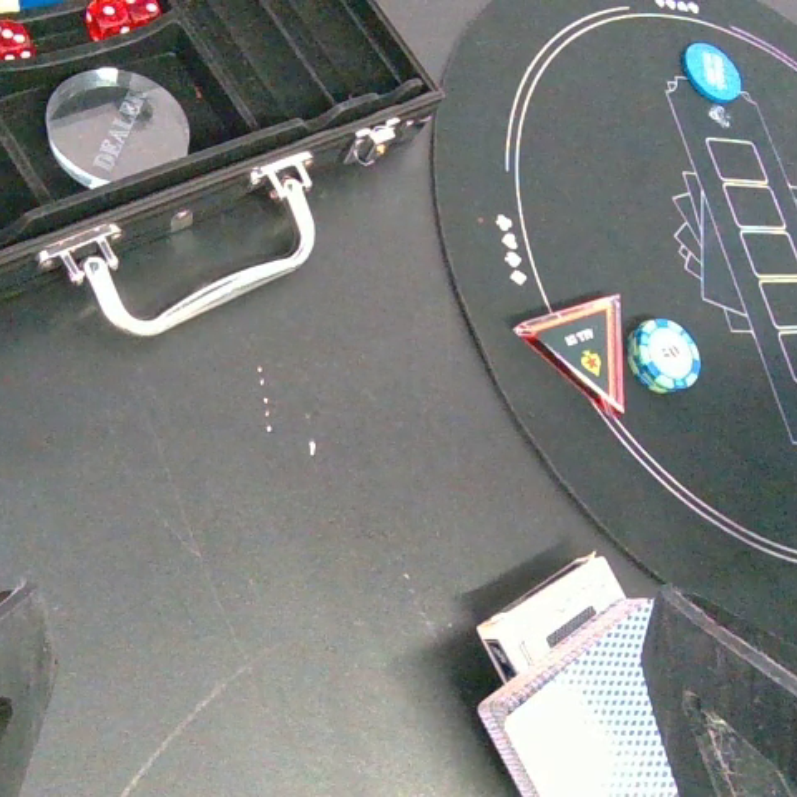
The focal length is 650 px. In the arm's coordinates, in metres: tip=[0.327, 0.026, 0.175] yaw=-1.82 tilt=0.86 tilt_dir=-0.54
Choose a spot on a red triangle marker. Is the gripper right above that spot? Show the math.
Red triangle marker: pixel (580, 339)
Where the gripper would land: (210, 639)
Offset right in the image ≈ 0.178 m
Offset up in the image ≈ 0.149 m
Image right, in the arm's axes = (cos(yaw), sin(yaw)) = (cos(-1.82), sin(-1.82)) = (-0.247, -0.969)
Image up, in the arm's axes = (-sin(yaw), cos(yaw)) = (0.969, -0.247)
Move = offset right * image right + offset up * image up = 0.178 * (-0.247, -0.969) + 0.149 * (0.969, -0.247) = (0.100, -0.209) m
Target = tip + move = (0.327, 0.026) + (0.100, -0.209) = (0.427, -0.183) m
Distance to move = sqrt(0.100^2 + (-0.209)^2) = 0.232 m
Lined up (within 0.02 m)? 0.232 >= 0.02, so no
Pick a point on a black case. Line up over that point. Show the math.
Black case: pixel (293, 90)
Where the gripper would land: (210, 639)
Offset right in the image ≈ 0.017 m
Offset up in the image ≈ 0.256 m
Image right, in the arm's axes = (cos(yaw), sin(yaw)) = (cos(-1.82), sin(-1.82)) = (-0.247, -0.969)
Image up, in the arm's axes = (-sin(yaw), cos(yaw)) = (0.969, -0.247)
Move = offset right * image right + offset up * image up = 0.017 * (-0.247, -0.969) + 0.256 * (0.969, -0.247) = (0.244, -0.080) m
Target = tip + move = (0.327, 0.026) + (0.244, -0.080) = (0.571, -0.054) m
Distance to move = sqrt(0.244^2 + (-0.080)^2) = 0.257 m
Lined up before moving (within 0.02 m)? 0.257 >= 0.02, so no
